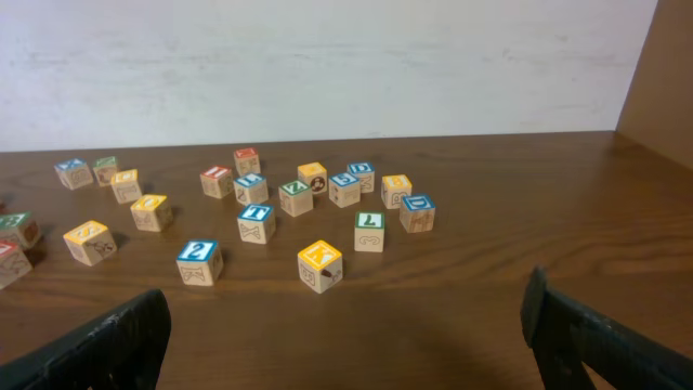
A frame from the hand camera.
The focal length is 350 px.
For someone standing across from the camera and looking straight back at it, is the plain-sided cube located at (321, 272) to the left or right of the plain yellow-faced cube located at (90, 242)?
(A) left
(B) right
Answer: (A) left
If I widen the canvas only on the side where the plain yellow-faced cube located at (90, 242) lies relative to the gripper, do I extend the right or left edge?
(A) left
(B) right
Answer: (A) left
